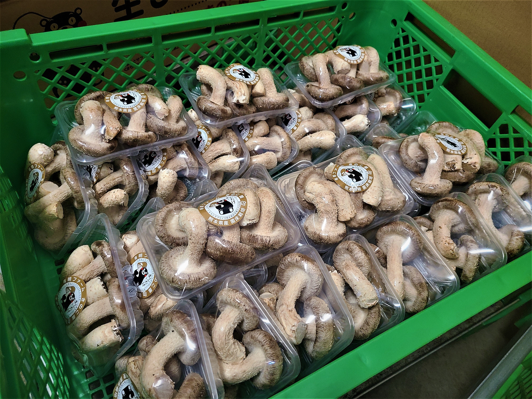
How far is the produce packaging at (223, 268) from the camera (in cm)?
34.2
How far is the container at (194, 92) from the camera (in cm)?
45.6
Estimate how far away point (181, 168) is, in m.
0.510
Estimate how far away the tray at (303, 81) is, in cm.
56.5
